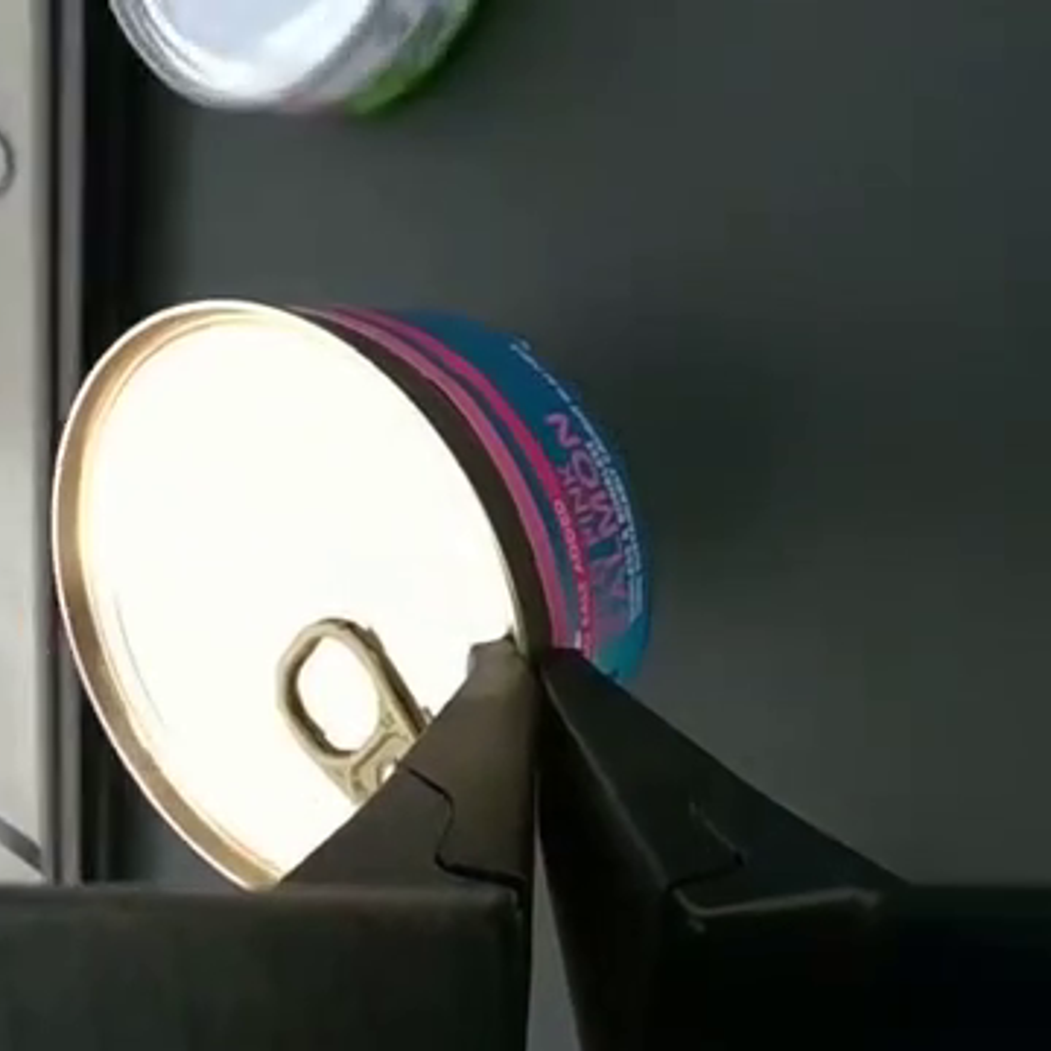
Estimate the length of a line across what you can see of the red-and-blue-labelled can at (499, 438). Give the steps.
True size ≈ 5.5 cm
Opposite edges: (405, 311), (646, 634)
Size in pixels = √((646 - 405)² + (634 - 311)²) = 403 px
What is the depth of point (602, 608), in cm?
11.8
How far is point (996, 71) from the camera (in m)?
0.147
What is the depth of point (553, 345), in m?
0.198
